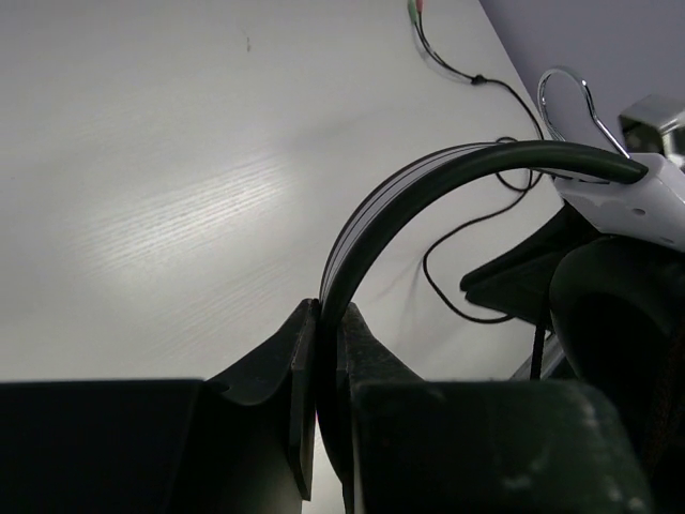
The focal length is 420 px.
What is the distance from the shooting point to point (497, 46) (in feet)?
2.304

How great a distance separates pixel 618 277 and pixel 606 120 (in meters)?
0.651

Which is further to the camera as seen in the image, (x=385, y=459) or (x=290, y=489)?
(x=290, y=489)

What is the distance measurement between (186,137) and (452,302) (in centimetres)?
35.9

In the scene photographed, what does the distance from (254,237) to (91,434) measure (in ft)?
1.317

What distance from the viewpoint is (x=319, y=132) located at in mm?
491

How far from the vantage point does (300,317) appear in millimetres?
123

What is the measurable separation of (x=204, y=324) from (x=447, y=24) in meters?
0.585

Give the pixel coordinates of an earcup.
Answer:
(626, 322)

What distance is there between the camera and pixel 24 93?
35.4cm

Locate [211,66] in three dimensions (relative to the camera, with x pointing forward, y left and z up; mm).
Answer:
(443, 143, 209)

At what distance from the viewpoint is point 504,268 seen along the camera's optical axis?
29.5 centimetres

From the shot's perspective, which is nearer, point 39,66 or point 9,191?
point 9,191

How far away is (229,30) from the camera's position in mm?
463

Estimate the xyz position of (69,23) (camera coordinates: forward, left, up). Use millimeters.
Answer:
(383, 256, 222)

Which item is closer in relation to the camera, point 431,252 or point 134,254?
point 134,254

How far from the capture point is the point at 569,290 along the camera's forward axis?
0.552 feet

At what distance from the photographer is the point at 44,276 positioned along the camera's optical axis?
33.3 cm
